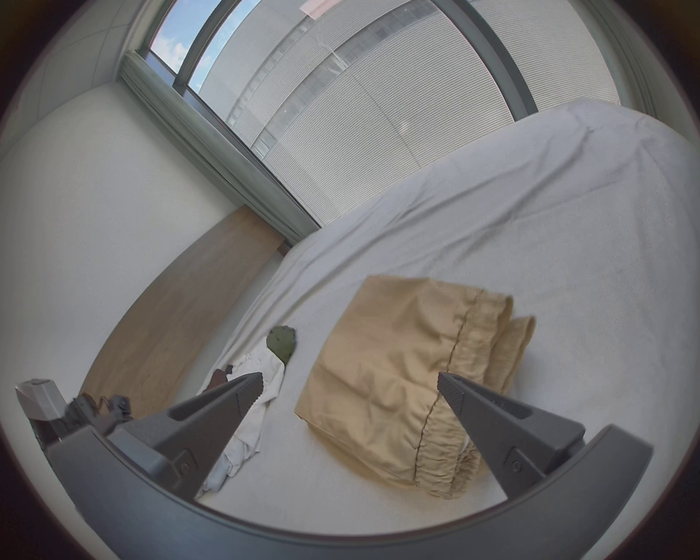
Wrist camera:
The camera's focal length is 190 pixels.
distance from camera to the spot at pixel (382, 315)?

It's roughly 23.8 centimetres from the lens.

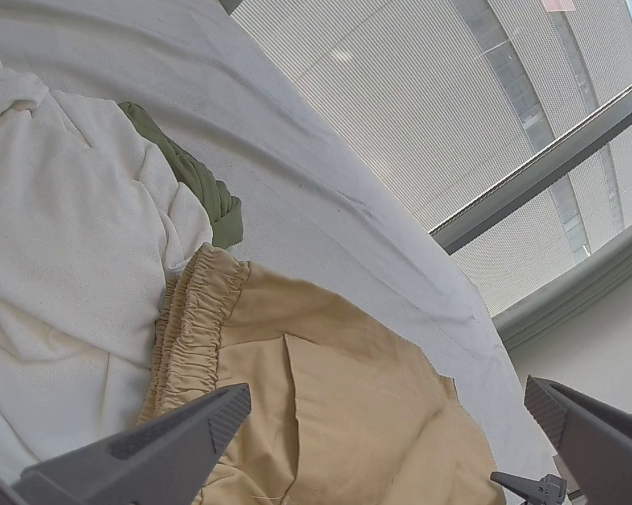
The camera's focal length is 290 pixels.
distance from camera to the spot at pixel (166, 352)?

It's roughly 14.3 centimetres from the lens.

